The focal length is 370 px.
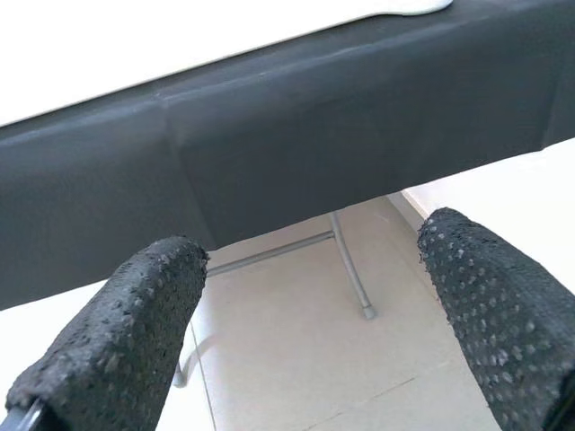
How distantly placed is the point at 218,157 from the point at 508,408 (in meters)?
0.214

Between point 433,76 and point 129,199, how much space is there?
226mm

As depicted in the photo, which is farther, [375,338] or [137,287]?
[375,338]

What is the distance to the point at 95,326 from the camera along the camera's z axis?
59mm

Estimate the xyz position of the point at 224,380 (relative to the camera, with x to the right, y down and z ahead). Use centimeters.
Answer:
(-14.8, 36.9, 81.0)

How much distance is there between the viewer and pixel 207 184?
25.8cm

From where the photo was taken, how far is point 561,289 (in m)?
0.064

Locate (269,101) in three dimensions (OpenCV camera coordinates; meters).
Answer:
(-0.013, -0.072, 0.231)

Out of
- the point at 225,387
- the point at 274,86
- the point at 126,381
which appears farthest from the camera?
the point at 225,387

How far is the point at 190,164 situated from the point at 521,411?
0.731ft

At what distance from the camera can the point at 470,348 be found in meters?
0.077

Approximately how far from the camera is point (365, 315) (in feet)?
2.806

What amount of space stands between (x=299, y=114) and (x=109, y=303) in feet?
0.647

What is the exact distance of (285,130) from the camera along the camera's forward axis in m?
0.245

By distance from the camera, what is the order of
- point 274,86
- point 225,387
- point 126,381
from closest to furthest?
point 126,381
point 274,86
point 225,387

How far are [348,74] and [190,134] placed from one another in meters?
0.108

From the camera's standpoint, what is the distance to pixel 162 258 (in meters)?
0.078

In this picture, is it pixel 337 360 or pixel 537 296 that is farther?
pixel 337 360

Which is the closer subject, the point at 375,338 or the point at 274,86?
the point at 274,86

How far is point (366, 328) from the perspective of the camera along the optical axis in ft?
2.746

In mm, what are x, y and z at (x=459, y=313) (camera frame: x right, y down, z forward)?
(37, 22, 81)

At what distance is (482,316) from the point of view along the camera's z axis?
2.86 inches
